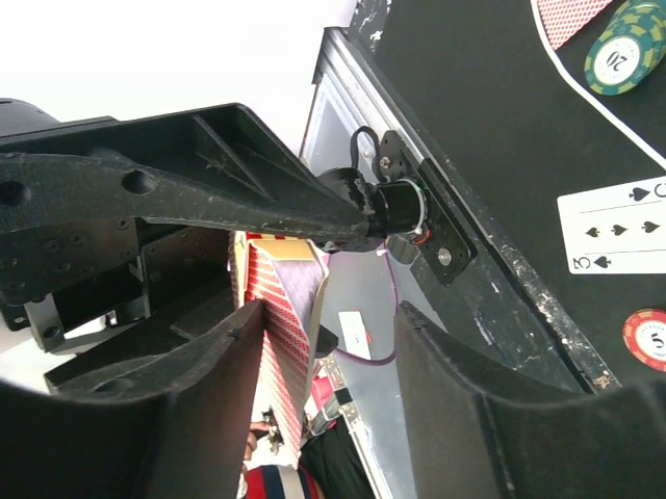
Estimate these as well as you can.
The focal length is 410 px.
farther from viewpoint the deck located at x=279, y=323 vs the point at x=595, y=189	The point at x=595, y=189
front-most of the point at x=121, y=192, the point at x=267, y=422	The point at x=121, y=192
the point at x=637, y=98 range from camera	26.3 cm
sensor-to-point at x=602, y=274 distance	30.6 cm
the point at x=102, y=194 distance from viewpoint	12.8 cm
